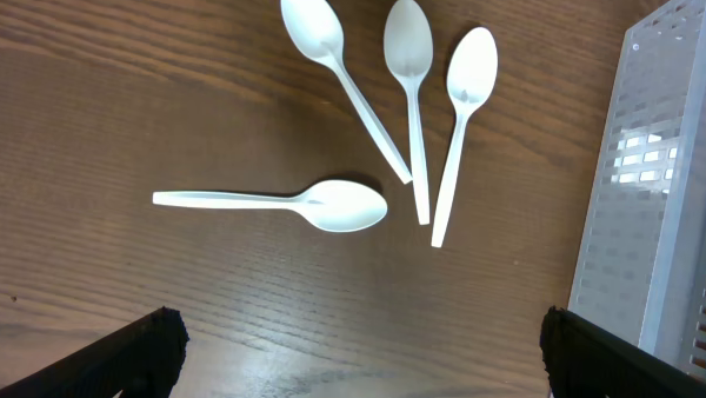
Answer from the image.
The surface at (265, 150) has a depth from the camera of 28.5 centimeters.
The surface at (270, 302) has a depth from the camera of 28.5 centimeters.
The surface at (479, 0) has a depth from the camera of 30.0 centimeters.
The surface at (583, 257) has a depth from the camera of 29.9 centimeters.
